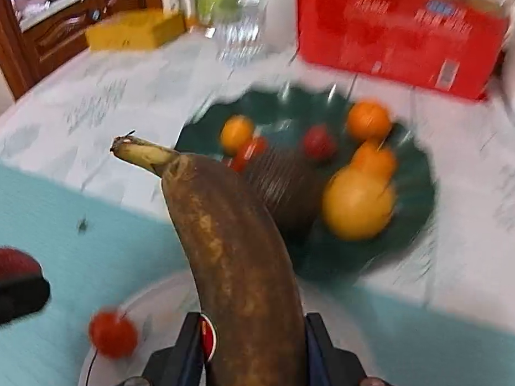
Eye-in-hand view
Operator: To make 'the brown banana is ___ the camera than the large yellow-orange fruit at (357, 201)' false, which would you put in the blank, closer to or farther from?
[1] farther from
[2] closer to
Robot: [1] farther from
Operator: Looking through the back of a transparency of this image, is the brown banana on the right or left of the large yellow-orange fruit at (357, 201)?
[1] left
[2] right
Robot: [2] right
Operator: Suppose a radar at the camera lens pinged once. Would the echo off the brown banana arrive after the echo off the large yellow-orange fruit at (357, 201)?
[1] yes
[2] no
Robot: [2] no
Operator: Suppose the image is cut in two down the middle and only the right piece is saved. Is the large yellow-orange fruit at (357, 201) in the saved piece?
[1] yes
[2] no
Robot: [1] yes
